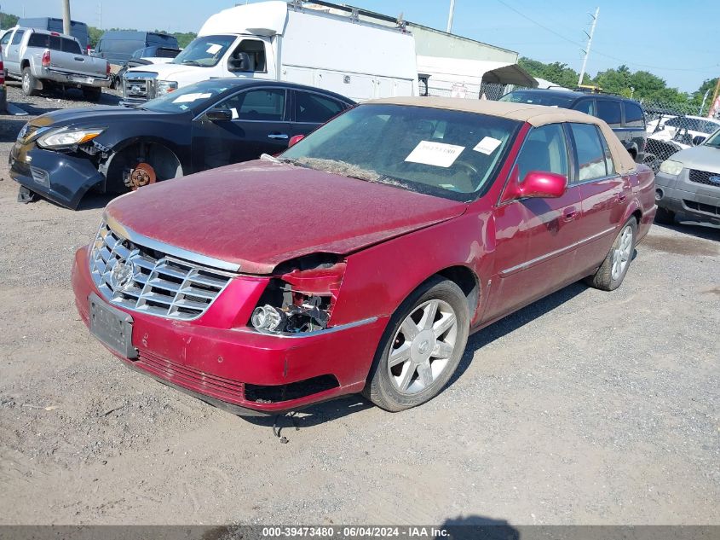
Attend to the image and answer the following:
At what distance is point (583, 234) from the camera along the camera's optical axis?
15.5 feet

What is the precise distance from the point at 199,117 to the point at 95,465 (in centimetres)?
536

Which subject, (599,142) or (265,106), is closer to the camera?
(599,142)

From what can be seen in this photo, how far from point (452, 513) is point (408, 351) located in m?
0.88

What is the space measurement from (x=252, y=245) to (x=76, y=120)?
4.87 metres

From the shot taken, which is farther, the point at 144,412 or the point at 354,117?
the point at 354,117

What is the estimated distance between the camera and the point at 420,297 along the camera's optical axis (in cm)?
318

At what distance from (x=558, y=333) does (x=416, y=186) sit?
6.34 ft

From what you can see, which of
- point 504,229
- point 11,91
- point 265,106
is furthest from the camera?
point 11,91

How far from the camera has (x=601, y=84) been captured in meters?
64.1

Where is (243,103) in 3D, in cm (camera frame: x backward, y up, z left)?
(-775, 212, 149)

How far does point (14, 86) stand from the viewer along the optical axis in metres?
20.4

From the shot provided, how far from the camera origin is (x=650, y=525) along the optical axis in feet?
9.17

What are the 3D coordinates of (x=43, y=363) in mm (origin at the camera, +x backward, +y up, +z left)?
(-3570, -551, 1864)

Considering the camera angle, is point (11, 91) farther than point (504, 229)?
Yes

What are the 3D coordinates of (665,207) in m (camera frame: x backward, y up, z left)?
(-9.21, 0.94, -4.63)

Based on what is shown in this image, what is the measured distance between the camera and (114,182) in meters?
6.84

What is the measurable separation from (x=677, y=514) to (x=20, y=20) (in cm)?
3330

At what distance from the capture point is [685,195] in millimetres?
8781

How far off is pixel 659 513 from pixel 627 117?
11312 millimetres

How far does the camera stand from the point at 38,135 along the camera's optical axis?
6543 mm

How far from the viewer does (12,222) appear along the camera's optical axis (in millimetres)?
6152

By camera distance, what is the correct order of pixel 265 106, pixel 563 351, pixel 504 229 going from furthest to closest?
pixel 265 106 → pixel 563 351 → pixel 504 229
